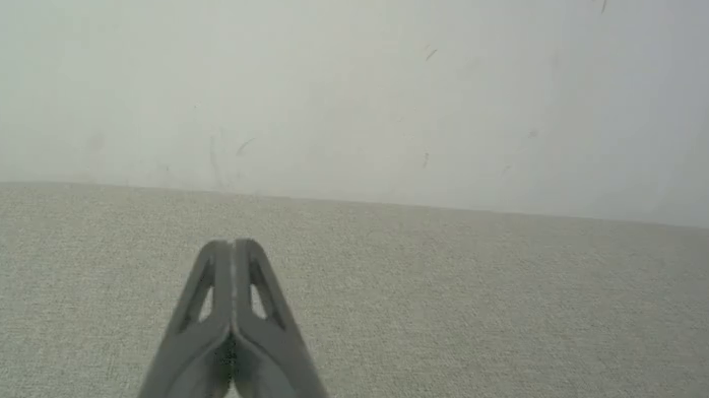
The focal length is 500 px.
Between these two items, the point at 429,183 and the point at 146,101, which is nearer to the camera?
the point at 146,101

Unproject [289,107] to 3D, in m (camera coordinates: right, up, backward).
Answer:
(-0.077, 0.107, -0.580)

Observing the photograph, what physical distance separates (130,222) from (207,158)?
8.74 inches

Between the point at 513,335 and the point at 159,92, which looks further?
the point at 159,92

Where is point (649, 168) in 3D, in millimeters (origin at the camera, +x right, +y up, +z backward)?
(376, 41, -733)

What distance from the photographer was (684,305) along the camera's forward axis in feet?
1.240

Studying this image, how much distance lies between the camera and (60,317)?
0.892ft

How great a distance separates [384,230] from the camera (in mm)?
417

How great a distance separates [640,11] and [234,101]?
0.465 meters

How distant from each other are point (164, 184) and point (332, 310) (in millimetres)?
367

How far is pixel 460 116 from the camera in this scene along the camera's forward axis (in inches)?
24.95

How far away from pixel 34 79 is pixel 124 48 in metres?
0.112

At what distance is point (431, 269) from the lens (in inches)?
14.67

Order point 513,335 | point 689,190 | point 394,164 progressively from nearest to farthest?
point 513,335, point 394,164, point 689,190

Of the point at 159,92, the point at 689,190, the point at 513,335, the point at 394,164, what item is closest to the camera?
the point at 513,335

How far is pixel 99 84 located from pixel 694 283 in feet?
1.861

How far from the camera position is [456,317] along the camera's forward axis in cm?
32.7

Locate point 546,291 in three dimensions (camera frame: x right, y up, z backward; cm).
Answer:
(12.5, -6.2, -36.8)

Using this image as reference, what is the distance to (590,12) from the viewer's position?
0.601 m

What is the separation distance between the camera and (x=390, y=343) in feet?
0.974

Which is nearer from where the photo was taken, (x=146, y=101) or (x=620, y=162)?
(x=146, y=101)

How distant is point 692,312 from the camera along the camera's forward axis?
0.373m

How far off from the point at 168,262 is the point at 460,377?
19.7 cm
